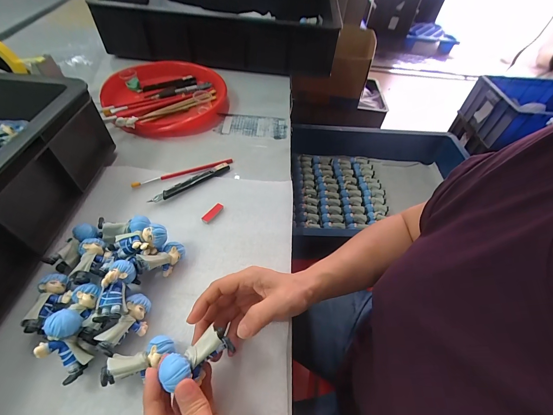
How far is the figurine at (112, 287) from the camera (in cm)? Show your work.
Edges: (118, 259), (102, 323)
True size ≈ 6.8 cm
Size in the image = sqrt((118 - 102)^2 + (323 - 259)^2) = 66 px
Focal length ≈ 270 px
Depth = focal length * true size / size in the image = 270 * 6.8 / 66 = 27.8 cm
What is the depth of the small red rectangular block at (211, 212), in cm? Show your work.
Edges: (203, 221), (222, 204)
True size ≈ 3.8 cm
Size in the image = sqrt((222 - 203)^2 + (221 - 204)^2) = 25 px
Depth = focal length * true size / size in the image = 270 * 3.8 / 25 = 41.0 cm
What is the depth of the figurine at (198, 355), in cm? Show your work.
Edges: (160, 383), (228, 338)
True size ≈ 7.2 cm
Size in the image = sqrt((228 - 160)^2 + (383 - 338)^2) = 82 px
Depth = focal length * true size / size in the image = 270 * 7.2 / 82 = 23.7 cm
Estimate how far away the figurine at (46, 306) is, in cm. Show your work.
Edges: (60, 273), (33, 332)
True size ≈ 7.1 cm
Size in the image = sqrt((60 - 33)^2 + (332 - 273)^2) = 65 px
Depth = focal length * true size / size in the image = 270 * 7.1 / 65 = 29.5 cm
